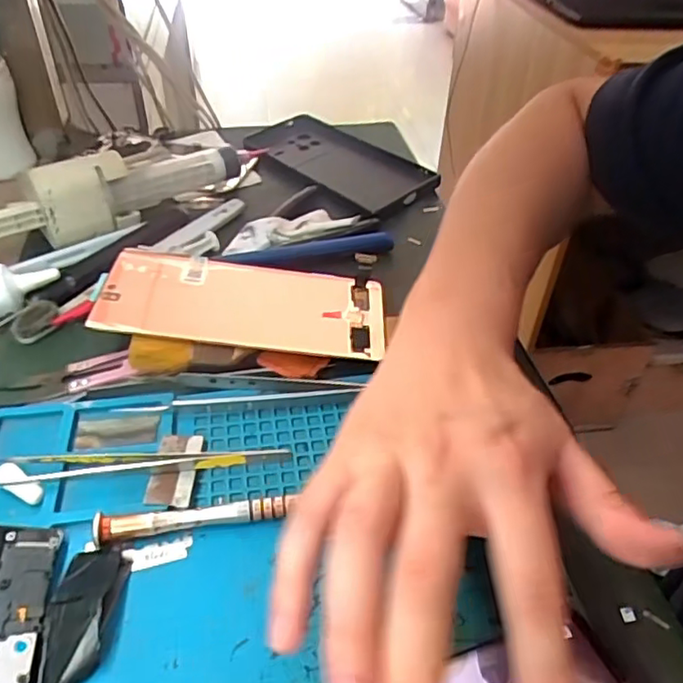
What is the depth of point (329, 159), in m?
0.514
